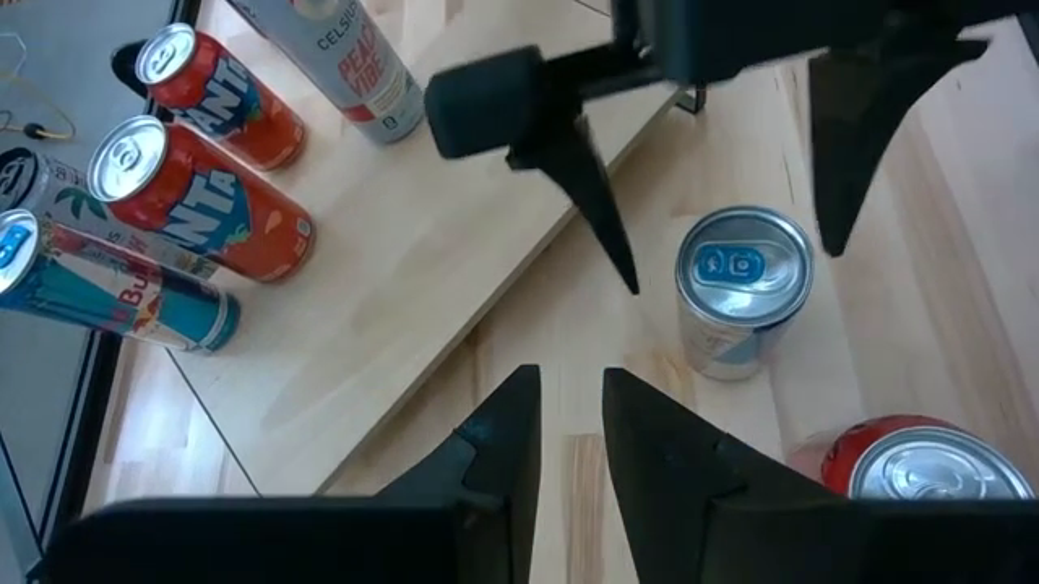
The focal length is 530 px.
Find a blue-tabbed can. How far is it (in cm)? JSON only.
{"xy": [77, 281], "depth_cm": 28.5}
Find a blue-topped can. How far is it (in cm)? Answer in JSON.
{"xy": [744, 265], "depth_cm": 20.8}
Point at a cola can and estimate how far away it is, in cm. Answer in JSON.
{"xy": [903, 456], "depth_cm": 18.3}
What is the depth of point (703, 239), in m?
0.218
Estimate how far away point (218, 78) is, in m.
0.397
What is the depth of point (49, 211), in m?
0.336
